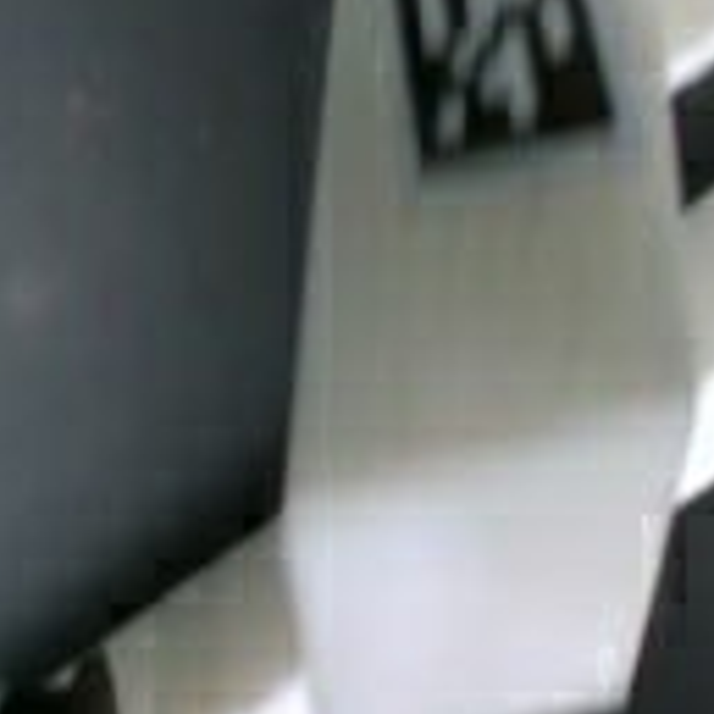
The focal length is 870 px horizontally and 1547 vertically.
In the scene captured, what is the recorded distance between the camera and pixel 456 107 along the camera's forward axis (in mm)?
82

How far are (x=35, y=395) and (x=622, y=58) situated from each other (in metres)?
0.15

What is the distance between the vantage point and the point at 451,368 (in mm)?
72

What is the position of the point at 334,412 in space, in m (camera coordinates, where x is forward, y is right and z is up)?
(0.072, -0.002, -0.003)

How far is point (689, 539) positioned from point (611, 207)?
194 millimetres

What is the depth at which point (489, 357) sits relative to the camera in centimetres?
7.2

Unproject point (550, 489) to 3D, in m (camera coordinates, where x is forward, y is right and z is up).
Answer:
(0.071, 0.016, -0.006)

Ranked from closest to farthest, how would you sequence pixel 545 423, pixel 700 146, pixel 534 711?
pixel 545 423 < pixel 534 711 < pixel 700 146

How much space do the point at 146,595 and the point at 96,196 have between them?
0.07m

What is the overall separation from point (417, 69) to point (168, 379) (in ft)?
0.41

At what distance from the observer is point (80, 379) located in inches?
7.70

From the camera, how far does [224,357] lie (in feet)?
0.65

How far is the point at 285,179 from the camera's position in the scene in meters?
0.18

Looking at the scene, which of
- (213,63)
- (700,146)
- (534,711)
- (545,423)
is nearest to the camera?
(545,423)

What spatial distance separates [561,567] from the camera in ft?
0.25

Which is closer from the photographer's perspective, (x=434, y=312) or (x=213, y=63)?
(x=434, y=312)

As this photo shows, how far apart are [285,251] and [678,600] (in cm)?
14.4

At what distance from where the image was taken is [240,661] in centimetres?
20.9

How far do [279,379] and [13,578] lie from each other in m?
0.07

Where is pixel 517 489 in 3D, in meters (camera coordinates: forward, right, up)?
(0.071, 0.013, -0.006)

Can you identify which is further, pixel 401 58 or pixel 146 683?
pixel 146 683

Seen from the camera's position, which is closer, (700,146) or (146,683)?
(700,146)

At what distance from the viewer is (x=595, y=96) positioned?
0.265 feet
